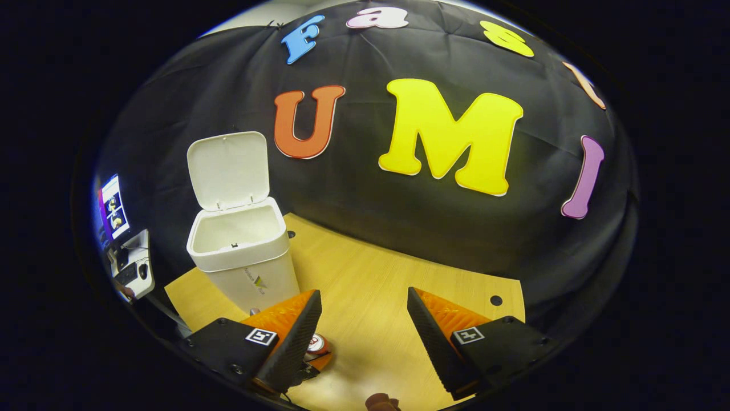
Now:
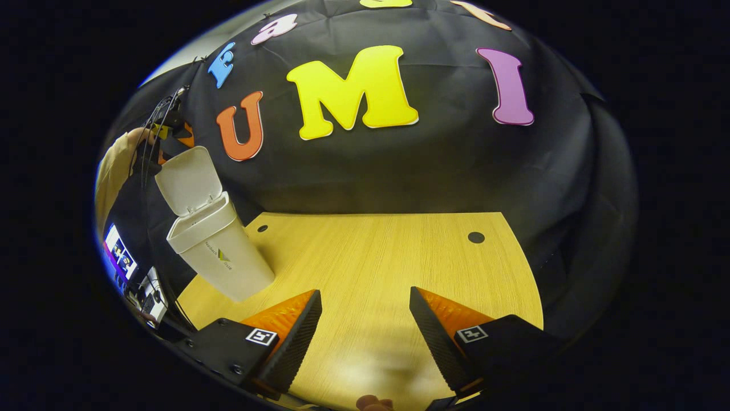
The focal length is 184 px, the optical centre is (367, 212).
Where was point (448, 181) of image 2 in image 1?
[495, 249]
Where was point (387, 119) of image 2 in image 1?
[479, 184]
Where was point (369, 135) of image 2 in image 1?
[454, 190]
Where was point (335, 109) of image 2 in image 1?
[431, 150]
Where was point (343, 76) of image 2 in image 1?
[455, 116]
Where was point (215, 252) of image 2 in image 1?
[253, 278]
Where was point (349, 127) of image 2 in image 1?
[438, 176]
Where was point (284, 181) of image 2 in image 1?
[336, 198]
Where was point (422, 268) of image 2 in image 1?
hidden
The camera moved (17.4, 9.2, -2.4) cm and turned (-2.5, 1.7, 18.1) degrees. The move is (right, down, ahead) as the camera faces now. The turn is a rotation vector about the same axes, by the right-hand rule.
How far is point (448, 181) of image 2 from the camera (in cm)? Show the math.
Match in image 1: (495, 249)
Lens distortion: too large to triangulate
Depth by eye ≈ 52.6 cm
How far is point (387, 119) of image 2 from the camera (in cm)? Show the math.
Match in image 1: (479, 184)
Lens distortion: too large to triangulate
Depth by eye ≈ 42.9 cm
